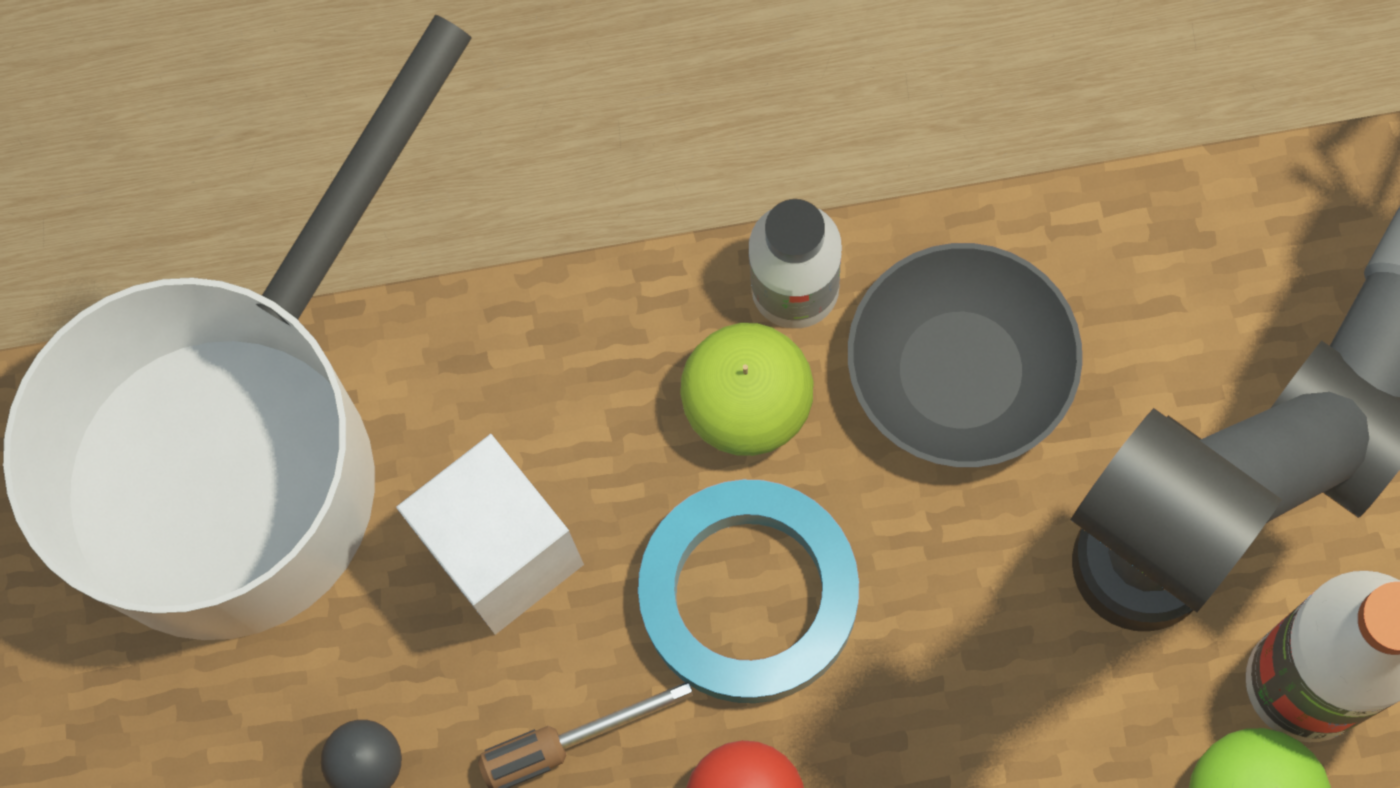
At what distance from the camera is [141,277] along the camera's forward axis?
2013 mm

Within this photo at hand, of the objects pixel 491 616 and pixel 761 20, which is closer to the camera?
pixel 491 616

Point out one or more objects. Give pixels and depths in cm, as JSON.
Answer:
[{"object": "ball", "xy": [361, 756], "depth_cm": 115.8}, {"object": "bottle", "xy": [795, 264], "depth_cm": 117.4}]

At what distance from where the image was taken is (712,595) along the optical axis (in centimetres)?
121.3

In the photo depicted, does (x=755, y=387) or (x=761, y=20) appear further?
(x=761, y=20)

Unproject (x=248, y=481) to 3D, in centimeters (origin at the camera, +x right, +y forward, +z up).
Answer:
(-23.9, 123.6, -4.6)

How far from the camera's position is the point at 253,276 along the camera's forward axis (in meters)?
2.01

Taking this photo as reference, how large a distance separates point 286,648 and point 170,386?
15.7 cm

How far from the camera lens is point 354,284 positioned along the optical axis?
200.3 centimetres

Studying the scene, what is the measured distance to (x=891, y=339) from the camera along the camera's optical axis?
123.7 centimetres

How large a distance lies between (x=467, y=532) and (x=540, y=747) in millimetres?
120

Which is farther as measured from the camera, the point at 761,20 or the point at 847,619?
the point at 761,20

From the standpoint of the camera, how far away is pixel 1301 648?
106.2 cm

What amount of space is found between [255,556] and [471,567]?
5.98 inches

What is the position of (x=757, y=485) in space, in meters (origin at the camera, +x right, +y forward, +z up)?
(0.030, 1.203, -0.047)

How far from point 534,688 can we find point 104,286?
94.6 cm

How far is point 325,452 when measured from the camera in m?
1.24

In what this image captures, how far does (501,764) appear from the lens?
1173 mm
